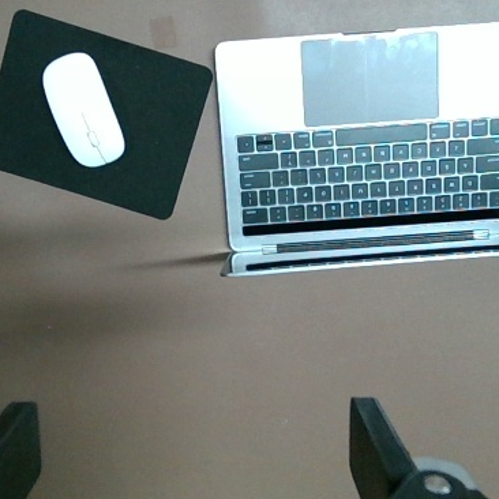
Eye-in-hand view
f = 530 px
The laptop at pixel x=371, y=139 — how much sideways and how much up or down to line up?
The in-plane displacement between the gripper axis and the laptop at pixel x=371, y=139 amounts to 151mm right and 102mm up.

How far forward, along the gripper's axis, is the laptop at pixel x=371, y=139 from the tips of the jaws?
Along the gripper's pointing direction, the laptop at pixel x=371, y=139 lies ahead of the fingertips by 377mm.

